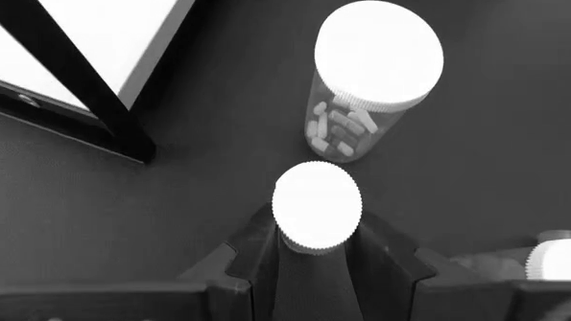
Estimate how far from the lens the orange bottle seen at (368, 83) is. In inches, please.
4.2

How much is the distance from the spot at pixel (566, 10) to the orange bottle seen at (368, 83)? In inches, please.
8.4

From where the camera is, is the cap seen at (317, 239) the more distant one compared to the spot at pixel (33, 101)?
No.

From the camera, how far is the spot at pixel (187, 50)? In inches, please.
7.2

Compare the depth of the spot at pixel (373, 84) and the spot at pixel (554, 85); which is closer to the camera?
spot at pixel (373, 84)

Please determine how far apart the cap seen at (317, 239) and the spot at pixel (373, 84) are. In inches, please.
2.2

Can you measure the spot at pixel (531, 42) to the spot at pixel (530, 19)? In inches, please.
0.8

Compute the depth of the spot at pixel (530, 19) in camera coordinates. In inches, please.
8.3

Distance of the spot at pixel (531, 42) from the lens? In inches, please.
8.0

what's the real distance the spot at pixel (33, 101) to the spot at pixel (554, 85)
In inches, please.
10.9

